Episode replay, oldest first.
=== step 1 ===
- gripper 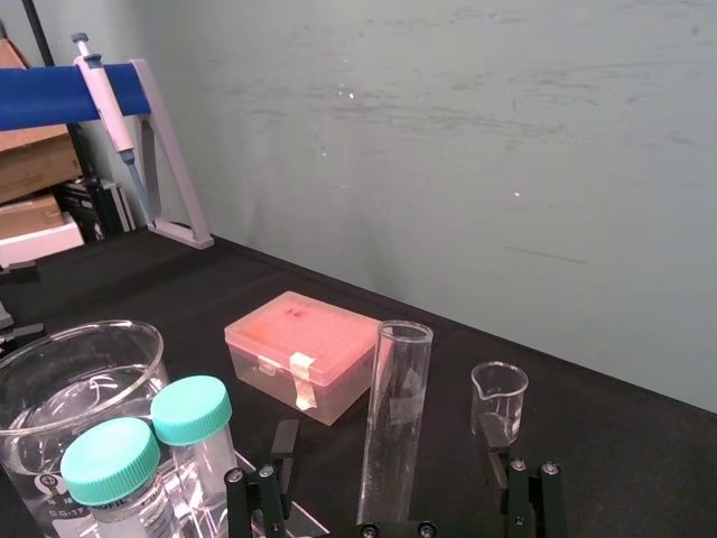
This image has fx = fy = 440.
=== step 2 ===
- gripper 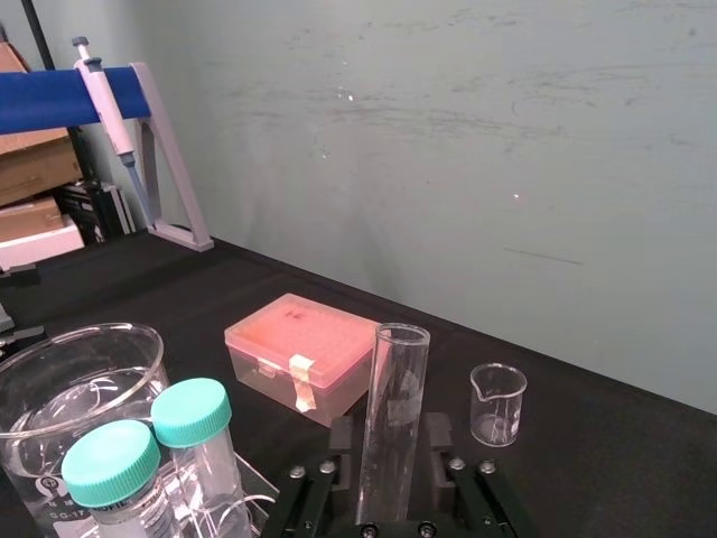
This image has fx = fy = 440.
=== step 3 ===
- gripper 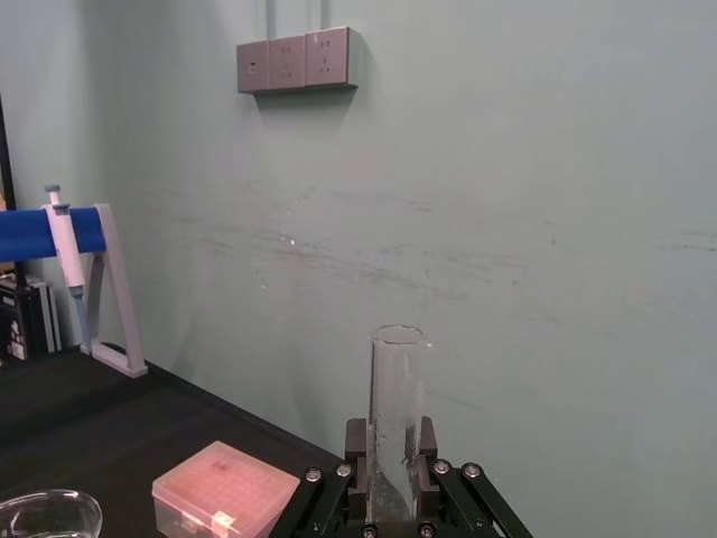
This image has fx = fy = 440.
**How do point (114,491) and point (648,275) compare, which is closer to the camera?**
point (114,491)

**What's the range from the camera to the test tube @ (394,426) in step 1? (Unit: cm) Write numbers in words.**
fifteen centimetres

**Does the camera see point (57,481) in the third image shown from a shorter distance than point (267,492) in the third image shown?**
no

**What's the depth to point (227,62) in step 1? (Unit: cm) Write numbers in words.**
ninety-eight centimetres

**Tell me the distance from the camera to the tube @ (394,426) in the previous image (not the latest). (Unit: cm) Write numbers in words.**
fifteen centimetres

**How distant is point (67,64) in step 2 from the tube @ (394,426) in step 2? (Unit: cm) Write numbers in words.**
one hundred ninety-three centimetres

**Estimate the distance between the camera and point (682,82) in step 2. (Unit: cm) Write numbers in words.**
forty-nine centimetres

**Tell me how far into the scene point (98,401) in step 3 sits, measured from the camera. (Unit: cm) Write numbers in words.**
sixty-four centimetres

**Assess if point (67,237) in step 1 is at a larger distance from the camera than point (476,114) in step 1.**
yes

